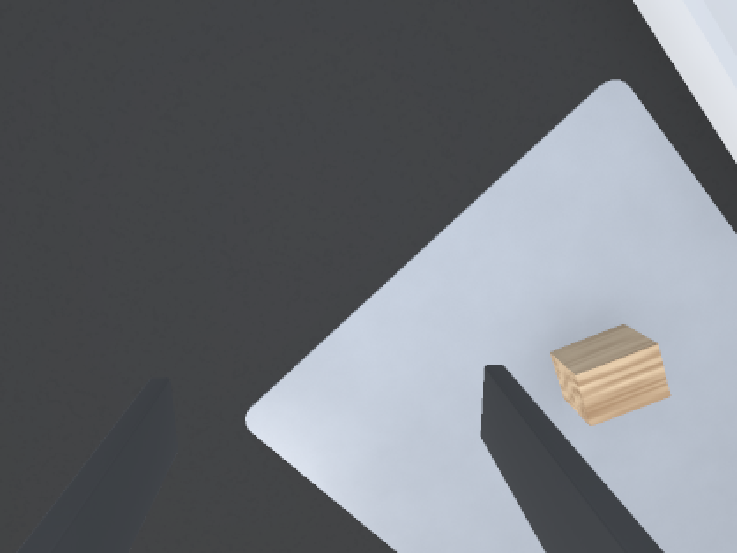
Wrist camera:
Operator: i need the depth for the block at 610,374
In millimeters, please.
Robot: 236 mm
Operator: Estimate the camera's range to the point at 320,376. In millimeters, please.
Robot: 247 mm
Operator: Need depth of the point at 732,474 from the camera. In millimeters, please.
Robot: 297 mm
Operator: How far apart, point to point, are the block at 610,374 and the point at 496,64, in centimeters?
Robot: 16.3 cm
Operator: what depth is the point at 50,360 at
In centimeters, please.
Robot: 22.8 cm
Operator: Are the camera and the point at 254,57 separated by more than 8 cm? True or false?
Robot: true
